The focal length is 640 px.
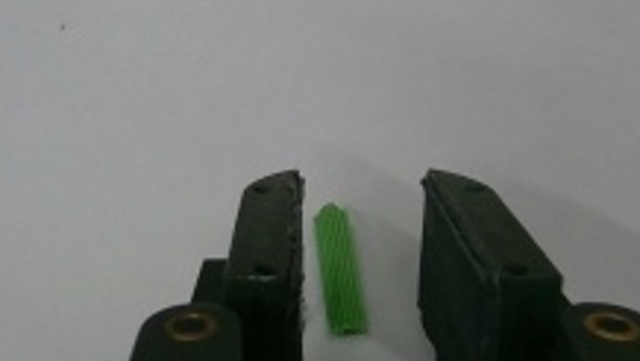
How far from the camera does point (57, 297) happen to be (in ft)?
0.42

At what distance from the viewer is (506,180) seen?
0.12 metres

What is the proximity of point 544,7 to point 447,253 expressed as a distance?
79 millimetres

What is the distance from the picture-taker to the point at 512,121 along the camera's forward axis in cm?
12.9

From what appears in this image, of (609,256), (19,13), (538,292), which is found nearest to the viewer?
(538,292)

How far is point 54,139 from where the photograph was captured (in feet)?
0.49

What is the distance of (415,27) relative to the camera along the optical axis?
144 millimetres

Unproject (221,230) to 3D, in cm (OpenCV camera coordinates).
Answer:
(-2.0, 1.0, 12.9)

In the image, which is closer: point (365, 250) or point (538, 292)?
point (538, 292)

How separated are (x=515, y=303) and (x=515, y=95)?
2.73 inches

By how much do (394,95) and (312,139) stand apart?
20 millimetres

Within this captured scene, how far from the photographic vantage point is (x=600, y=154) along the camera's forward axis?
12.2cm

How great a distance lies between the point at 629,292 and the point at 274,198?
6.4 centimetres

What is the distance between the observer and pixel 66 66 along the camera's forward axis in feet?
0.52

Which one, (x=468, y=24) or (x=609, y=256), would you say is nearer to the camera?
(x=609, y=256)

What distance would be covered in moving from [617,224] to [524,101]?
3.1 cm

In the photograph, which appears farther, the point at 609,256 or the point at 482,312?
the point at 609,256

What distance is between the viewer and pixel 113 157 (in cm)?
14.3

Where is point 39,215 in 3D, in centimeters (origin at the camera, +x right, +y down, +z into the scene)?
(-6.2, 0.8, 13.9)

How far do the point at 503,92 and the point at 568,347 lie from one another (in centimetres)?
7.4

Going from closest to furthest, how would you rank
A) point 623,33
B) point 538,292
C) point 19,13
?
point 538,292 < point 623,33 < point 19,13

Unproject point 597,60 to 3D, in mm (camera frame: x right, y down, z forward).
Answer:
(57, -25, 131)

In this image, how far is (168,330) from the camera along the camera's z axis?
69 millimetres
